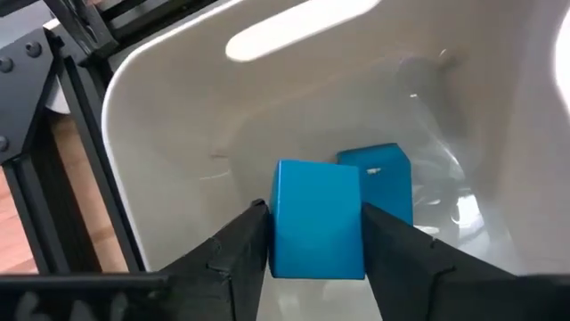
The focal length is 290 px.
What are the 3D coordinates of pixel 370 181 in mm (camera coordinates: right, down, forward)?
(40, 9, 140)

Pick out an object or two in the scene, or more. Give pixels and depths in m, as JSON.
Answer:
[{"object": "blue block", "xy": [318, 218], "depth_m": 0.096}]

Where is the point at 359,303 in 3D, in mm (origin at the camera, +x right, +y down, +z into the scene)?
(40, 79, 161)

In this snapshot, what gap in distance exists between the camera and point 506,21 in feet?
0.492

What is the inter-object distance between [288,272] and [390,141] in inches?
3.89

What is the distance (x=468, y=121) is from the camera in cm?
15.3

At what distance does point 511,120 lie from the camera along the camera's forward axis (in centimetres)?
14.9

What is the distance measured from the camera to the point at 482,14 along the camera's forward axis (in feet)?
0.497

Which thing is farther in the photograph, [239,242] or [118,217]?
[118,217]

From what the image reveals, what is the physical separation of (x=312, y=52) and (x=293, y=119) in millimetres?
44

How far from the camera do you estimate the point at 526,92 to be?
0.148 meters

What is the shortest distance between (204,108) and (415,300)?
0.115 meters

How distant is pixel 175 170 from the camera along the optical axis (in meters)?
0.124

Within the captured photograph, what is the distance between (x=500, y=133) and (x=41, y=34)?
0.264m

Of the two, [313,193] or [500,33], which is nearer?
[313,193]

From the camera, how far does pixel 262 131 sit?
0.163m

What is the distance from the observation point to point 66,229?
0.590ft

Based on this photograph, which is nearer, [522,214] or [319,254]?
[319,254]
